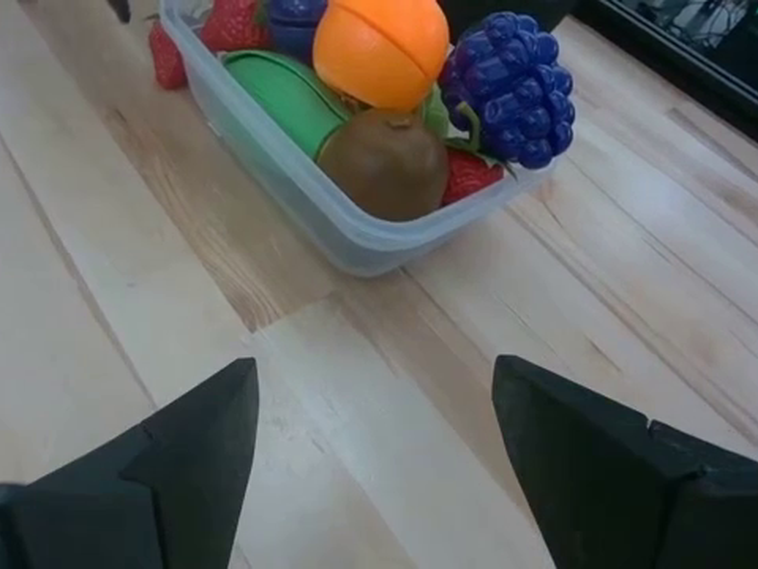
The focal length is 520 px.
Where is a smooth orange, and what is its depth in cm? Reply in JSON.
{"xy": [381, 41], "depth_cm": 18.6}
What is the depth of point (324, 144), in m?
0.207
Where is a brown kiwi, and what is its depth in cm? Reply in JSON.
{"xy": [381, 158], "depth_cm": 18.5}
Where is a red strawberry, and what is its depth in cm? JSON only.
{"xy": [234, 32], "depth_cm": 23.8}
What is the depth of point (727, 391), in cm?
23.6
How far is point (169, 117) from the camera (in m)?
0.267
